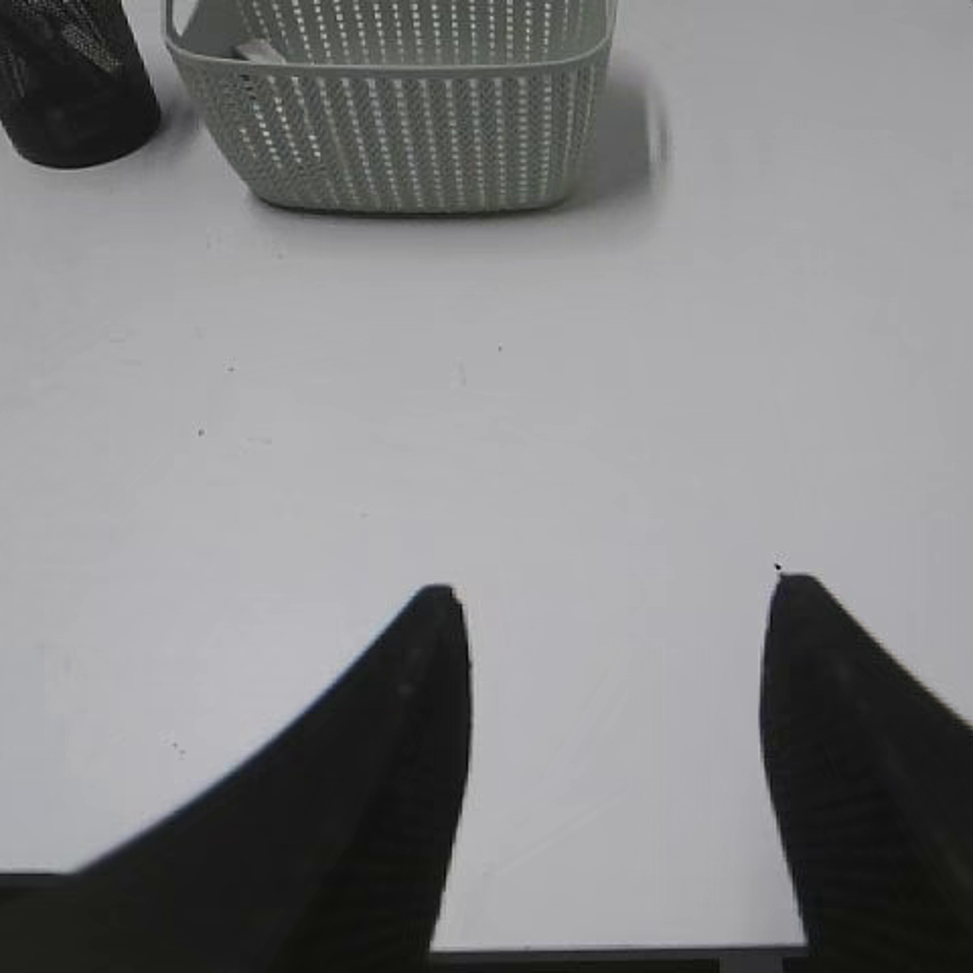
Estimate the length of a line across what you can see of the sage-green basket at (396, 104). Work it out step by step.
True size ≈ 18.1 cm
Edge pixels: (199, 107), (594, 107)
Size in the image = 594 − 199 = 395 px
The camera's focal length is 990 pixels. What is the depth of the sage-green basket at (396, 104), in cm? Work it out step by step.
Distance from the camera = focal length × true size / size in the image = 990 × 18.1 / 395 = 45.4 cm
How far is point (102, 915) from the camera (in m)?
0.059
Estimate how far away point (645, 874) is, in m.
0.318
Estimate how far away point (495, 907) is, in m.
0.311
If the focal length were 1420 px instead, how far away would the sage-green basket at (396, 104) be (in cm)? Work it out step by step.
Distance from the camera = focal length × true size / size in the image = 1420 × 18.1 / 395 = 65.1 cm
